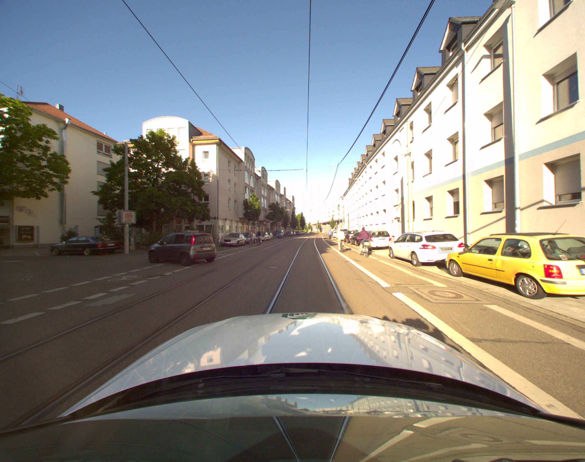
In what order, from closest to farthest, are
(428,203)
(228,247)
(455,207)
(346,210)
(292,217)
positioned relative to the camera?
(455,207)
(428,203)
(228,247)
(346,210)
(292,217)

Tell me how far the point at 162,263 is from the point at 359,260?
9852 millimetres

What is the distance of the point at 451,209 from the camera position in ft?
42.1

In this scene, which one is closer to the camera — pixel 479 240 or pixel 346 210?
pixel 479 240

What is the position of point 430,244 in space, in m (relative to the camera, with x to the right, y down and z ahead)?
(5.34, 0.57, 8.71)

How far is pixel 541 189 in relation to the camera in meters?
7.71

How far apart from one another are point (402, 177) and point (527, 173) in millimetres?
11219

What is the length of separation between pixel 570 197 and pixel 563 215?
110cm

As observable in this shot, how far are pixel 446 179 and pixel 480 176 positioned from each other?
8.69 feet

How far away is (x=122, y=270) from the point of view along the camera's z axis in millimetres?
8804

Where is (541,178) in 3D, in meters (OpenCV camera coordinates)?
(8.60, -1.79, 7.70)

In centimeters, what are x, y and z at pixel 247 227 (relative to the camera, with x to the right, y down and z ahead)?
(-915, -40, 4051)

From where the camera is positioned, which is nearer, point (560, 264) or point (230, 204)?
point (560, 264)

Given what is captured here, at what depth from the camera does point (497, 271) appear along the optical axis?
5.54 meters

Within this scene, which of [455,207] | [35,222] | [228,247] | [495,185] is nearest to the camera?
[495,185]

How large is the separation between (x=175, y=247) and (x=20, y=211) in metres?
25.4

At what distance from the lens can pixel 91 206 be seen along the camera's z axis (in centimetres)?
2849

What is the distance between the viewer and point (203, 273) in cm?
793

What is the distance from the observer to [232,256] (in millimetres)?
13681

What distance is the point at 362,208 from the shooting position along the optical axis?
113 ft

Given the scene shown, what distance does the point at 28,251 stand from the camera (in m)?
19.5

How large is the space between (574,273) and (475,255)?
1975 millimetres

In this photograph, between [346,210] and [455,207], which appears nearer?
[455,207]
